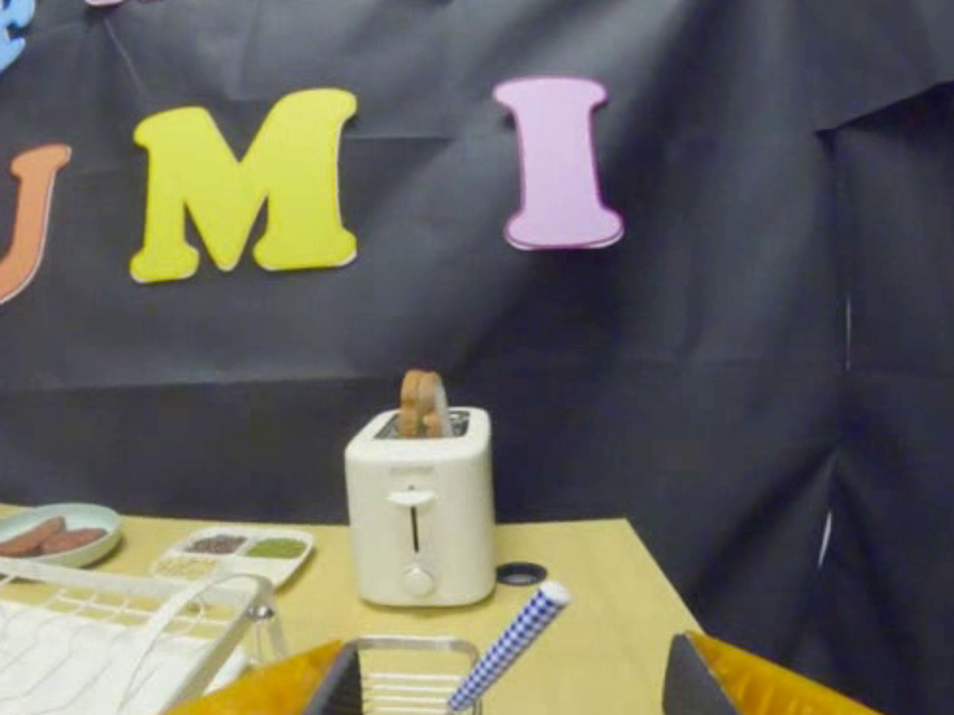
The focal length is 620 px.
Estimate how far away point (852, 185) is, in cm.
74.2
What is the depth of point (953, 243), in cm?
57.0
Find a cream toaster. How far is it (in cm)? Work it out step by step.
Location: (415, 476)
Endpoints: (349, 510), (491, 505)
Size in pixels = sqrt((491 - 349)^2 + (510 - 505)^2) = 142 px
Real size: about 11.9 cm
Depth = focal length * real size / size in pixels = 620 * 11.9 / 142 = 52.0 cm
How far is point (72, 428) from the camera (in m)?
0.758
